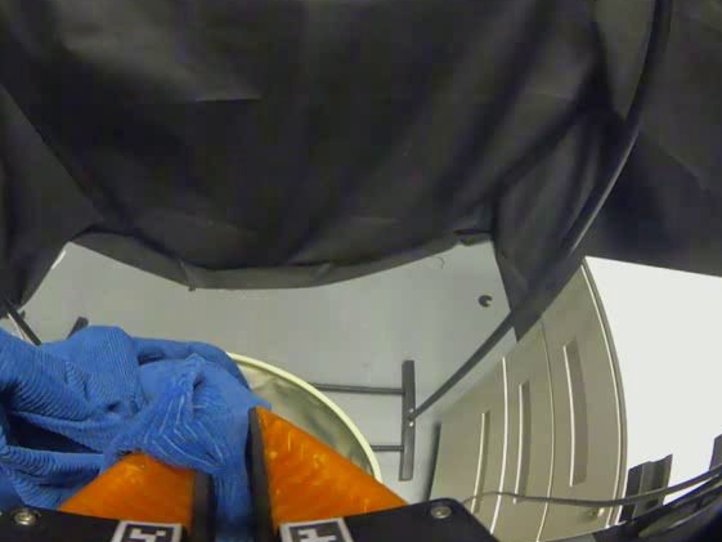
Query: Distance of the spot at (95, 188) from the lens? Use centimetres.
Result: 74.3 cm
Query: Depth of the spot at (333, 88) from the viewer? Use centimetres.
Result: 74.0 cm
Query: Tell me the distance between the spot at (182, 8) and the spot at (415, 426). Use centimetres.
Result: 111.3 cm
